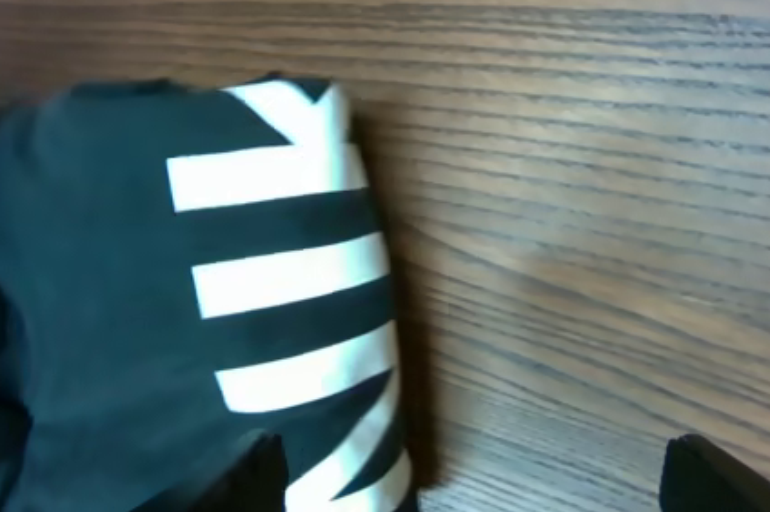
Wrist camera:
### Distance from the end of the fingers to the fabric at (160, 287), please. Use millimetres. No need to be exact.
148 mm

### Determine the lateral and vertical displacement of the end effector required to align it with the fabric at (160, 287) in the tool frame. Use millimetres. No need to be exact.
left 105 mm, down 22 mm

